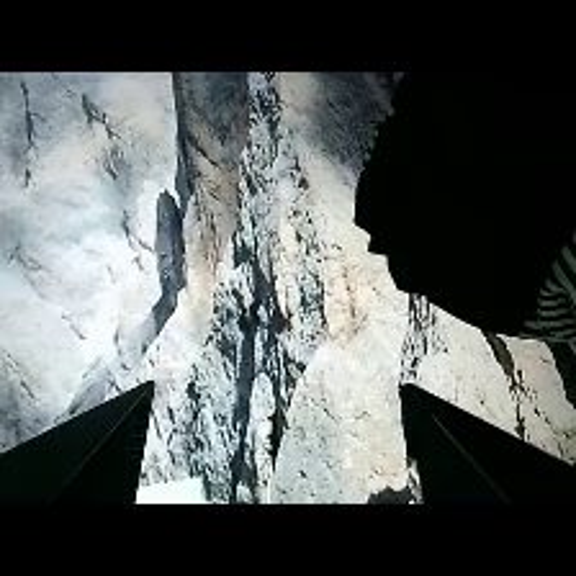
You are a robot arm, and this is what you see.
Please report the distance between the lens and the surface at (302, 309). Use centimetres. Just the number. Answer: 41.3
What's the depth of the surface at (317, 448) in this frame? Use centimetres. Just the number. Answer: 40.6
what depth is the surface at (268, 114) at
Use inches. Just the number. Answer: 15.6
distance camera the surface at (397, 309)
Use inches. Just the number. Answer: 16.3
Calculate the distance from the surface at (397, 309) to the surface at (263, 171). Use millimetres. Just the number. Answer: 127
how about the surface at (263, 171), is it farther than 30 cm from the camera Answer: Yes.
